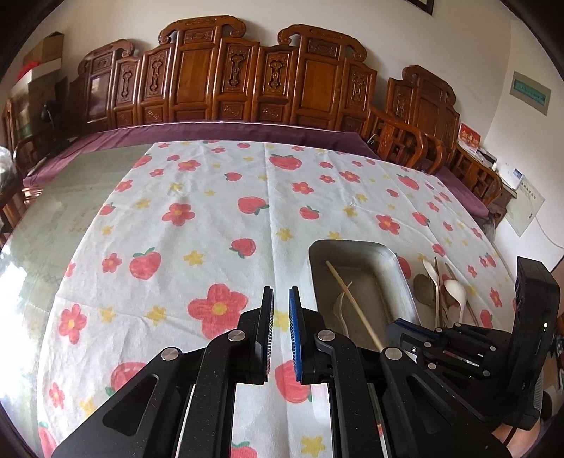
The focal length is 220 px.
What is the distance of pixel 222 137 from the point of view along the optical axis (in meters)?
0.842

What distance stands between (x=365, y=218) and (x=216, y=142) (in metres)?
0.441

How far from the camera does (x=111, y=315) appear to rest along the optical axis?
7.61 inches

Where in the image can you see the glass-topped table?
(53, 226)

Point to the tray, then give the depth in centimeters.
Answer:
(317, 254), 26.5 centimeters

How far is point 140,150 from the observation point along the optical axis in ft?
1.591

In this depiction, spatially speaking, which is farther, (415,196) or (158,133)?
(158,133)

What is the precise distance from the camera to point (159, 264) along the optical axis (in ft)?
0.846

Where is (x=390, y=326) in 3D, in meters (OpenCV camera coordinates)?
(0.105, 0.084, 0.179)

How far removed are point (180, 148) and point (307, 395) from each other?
59.8 centimetres

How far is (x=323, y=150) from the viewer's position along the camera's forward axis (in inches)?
23.36

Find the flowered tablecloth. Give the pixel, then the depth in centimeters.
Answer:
[176,218], 32.0 centimeters

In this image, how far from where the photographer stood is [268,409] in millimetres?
163

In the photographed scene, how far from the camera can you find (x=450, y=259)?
353 mm

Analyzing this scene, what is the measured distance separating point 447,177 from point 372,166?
0.892 metres

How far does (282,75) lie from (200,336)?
124.7 cm

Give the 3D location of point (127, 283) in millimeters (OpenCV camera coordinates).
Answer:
(-203, 58, 228)

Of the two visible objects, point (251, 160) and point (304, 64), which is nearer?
point (251, 160)

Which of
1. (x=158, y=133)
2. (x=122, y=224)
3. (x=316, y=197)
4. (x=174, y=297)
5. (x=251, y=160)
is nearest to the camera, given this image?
(x=174, y=297)

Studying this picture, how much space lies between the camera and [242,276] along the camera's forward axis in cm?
26.9
